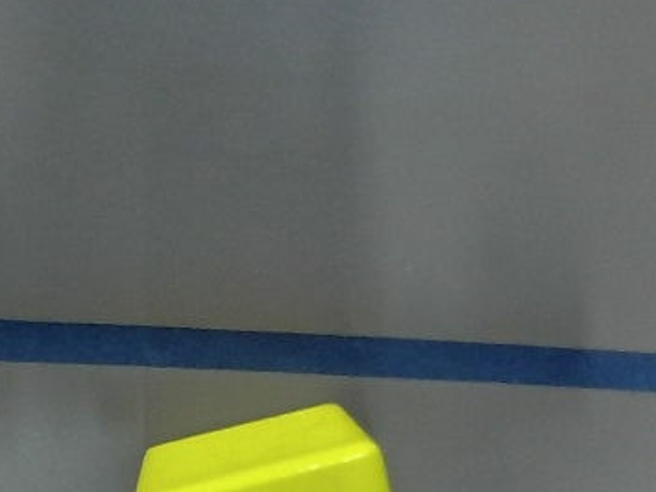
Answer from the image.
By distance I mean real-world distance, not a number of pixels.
Q: Judging from the image, how far is the spot at column 183, row 372 from the spot at column 326, row 376?
A: 0.035 metres
Q: Distance, the spot at column 157, row 274 to the spot at column 143, row 228?
A: 0.012 metres
Q: Could you estimate how far the spot at column 108, row 265 is from the camera?
A: 0.202 metres
